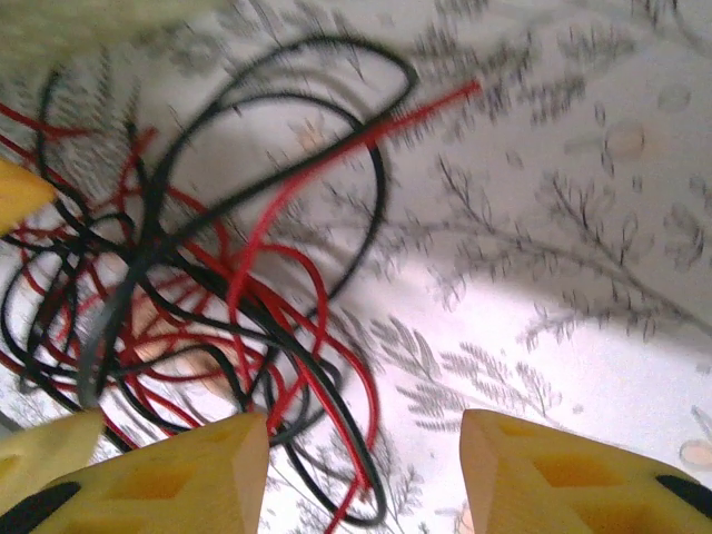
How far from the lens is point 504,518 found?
6.7 cm

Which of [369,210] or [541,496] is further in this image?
[369,210]

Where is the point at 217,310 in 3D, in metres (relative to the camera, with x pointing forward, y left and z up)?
(0.184, 0.060, -0.019)

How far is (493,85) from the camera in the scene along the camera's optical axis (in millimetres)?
124

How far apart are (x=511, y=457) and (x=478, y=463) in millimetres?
12

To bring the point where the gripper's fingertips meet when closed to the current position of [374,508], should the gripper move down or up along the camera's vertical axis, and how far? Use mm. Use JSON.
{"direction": "down", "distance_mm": 59}

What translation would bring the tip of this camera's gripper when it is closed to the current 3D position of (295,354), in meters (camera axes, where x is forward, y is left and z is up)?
(0.051, 0.022, 0.006)

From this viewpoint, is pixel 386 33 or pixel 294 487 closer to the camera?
pixel 386 33

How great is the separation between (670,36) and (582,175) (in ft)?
0.122

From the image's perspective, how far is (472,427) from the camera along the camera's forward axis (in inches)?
3.25

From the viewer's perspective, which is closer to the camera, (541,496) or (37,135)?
(541,496)

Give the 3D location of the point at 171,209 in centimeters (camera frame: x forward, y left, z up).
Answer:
(18.5, 8.0, 2.4)

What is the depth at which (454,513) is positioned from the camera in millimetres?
155

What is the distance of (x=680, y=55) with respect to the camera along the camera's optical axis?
0.105m

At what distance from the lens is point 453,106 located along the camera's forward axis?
0.425 ft

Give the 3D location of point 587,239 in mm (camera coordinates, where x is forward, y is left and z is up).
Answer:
(121, -64, 8)

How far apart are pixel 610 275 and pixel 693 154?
0.118 feet

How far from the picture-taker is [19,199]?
0.356 feet

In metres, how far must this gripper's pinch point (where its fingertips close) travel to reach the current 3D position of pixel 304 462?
0.101

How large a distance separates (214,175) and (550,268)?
0.128 m

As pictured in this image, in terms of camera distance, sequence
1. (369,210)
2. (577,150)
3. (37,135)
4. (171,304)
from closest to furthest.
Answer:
(577,150) → (369,210) → (171,304) → (37,135)

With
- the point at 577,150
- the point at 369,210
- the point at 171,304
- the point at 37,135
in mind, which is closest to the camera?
the point at 577,150

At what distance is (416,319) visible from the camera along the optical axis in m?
0.147

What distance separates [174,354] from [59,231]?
0.304 ft

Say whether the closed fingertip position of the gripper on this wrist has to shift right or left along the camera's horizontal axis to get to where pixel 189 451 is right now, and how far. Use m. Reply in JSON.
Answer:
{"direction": "left", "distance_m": 0.030}

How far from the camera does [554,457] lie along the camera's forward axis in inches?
2.81

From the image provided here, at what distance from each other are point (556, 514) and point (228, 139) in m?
0.156
